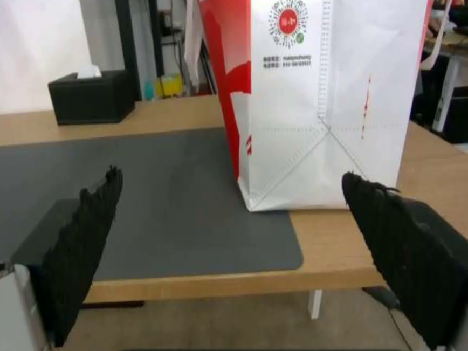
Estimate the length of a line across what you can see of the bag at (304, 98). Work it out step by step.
Physical span ≈ 25.5 cm
Opposite edges: (219, 98), (412, 98)
Span in the image = 412 - 219 = 193 px
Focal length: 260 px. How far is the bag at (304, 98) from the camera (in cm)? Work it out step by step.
Depth = focal length · physical span / span in the image = 260 · 25.5 / 193 = 34.4 cm
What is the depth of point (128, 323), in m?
1.229
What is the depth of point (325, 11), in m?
0.313
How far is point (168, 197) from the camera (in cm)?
45.9
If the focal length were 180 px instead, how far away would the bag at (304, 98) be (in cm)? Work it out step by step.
Depth = focal length · physical span / span in the image = 180 · 25.5 / 193 = 23.8 cm
